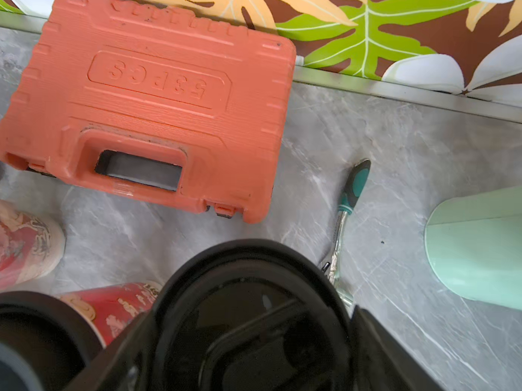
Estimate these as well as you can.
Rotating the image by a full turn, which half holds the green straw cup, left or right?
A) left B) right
B) right
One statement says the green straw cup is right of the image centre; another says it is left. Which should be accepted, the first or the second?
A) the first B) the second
A) the first
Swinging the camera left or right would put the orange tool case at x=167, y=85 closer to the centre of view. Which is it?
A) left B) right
A) left
